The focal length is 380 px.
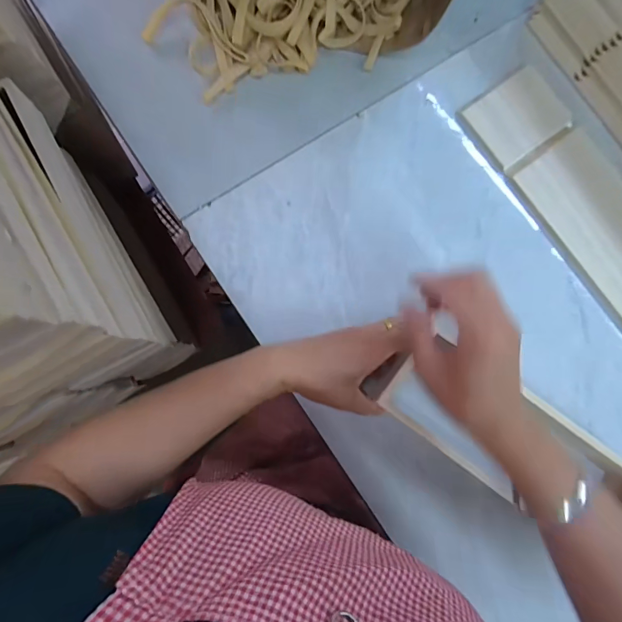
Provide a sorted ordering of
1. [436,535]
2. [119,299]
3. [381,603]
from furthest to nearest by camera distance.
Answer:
[436,535], [119,299], [381,603]

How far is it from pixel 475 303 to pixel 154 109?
40.5 cm

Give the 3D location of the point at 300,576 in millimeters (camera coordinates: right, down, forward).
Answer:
(-6, 141, 200)

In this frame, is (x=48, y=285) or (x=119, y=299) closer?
(x=48, y=285)

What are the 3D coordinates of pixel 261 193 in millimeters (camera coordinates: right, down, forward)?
(-57, -137, 439)

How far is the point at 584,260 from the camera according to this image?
455mm

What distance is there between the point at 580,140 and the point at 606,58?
0.09m

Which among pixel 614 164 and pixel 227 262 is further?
pixel 614 164

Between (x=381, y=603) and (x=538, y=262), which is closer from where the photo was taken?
(x=381, y=603)

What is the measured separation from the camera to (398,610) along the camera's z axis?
0.692ft

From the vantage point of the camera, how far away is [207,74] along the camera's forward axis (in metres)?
0.44

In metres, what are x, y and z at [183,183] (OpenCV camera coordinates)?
(-0.146, -0.146, 0.432)

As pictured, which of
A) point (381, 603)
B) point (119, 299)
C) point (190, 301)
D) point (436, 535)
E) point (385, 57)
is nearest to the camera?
point (381, 603)

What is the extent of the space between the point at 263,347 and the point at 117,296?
0.470 feet

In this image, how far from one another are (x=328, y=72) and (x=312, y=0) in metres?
0.07

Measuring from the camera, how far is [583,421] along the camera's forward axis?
44.3 cm

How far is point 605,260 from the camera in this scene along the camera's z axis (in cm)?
45.7

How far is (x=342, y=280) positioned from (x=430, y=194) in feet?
0.49

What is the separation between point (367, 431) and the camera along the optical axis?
1.386 feet

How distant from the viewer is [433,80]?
46.4 centimetres

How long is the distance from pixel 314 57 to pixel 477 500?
0.54 meters

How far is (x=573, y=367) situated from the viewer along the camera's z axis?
44.4 centimetres

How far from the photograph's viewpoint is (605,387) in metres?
0.44
